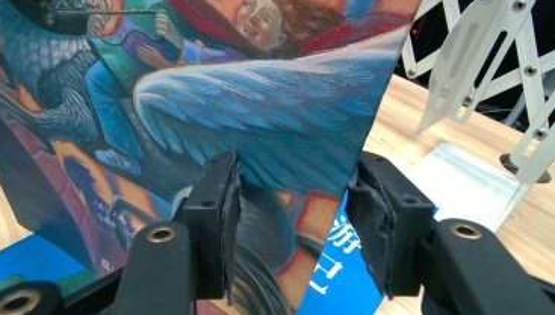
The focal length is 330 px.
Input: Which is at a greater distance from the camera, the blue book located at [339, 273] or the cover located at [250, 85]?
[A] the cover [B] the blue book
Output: B
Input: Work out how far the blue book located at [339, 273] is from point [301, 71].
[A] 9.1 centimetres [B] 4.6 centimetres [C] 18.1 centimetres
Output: C
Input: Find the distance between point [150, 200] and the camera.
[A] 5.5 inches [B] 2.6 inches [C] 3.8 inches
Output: A
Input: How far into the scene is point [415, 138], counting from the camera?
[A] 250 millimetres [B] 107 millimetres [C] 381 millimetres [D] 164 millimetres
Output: C
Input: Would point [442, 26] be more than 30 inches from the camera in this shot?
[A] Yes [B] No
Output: A
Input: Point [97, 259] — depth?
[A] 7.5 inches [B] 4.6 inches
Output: A
